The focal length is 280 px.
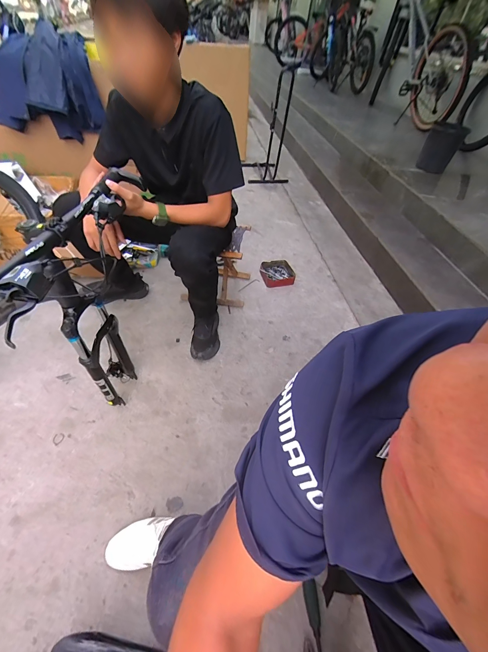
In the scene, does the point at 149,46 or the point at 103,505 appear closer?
the point at 149,46

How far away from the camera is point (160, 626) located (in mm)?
315

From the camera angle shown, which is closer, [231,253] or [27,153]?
[231,253]

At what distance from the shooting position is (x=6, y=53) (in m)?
1.202

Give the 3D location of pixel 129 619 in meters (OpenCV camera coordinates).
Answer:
(-0.262, 0.669, 0.640)

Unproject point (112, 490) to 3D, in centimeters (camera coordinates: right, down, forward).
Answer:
(-38.4, 47.9, 81.8)

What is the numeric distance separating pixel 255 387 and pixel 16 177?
59.96 inches

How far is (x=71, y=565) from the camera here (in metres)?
0.704

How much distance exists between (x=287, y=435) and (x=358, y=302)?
1.281m

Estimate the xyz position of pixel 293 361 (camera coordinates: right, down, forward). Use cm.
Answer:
(20.3, 14.2, 114.3)

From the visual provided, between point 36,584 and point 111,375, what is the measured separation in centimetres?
55.2

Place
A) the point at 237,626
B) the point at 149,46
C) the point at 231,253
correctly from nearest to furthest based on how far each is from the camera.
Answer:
the point at 237,626 < the point at 149,46 < the point at 231,253

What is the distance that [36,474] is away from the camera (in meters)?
0.826

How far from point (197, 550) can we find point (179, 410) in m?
0.654

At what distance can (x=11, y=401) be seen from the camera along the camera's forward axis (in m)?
0.969

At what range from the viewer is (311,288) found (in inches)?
56.67

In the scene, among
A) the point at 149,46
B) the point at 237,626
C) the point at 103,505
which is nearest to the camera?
the point at 237,626

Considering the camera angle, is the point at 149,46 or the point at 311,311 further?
the point at 311,311

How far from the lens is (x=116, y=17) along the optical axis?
0.561 meters

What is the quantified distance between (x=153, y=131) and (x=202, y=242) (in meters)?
0.329

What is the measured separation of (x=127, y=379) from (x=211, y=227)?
62.8cm

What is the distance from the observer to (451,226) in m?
1.407

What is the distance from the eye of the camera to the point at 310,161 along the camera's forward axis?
2.283 meters
